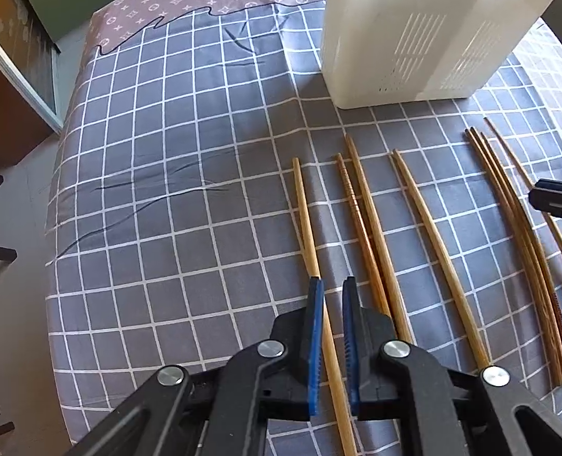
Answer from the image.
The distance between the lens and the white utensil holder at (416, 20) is 134 millimeters.
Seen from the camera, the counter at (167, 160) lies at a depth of 213 millimeters.
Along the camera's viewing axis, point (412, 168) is 208 millimeters out.
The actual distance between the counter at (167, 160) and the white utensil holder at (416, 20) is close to 183 millimeters.
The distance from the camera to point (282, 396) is 70 millimeters.
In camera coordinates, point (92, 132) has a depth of 223 millimeters.
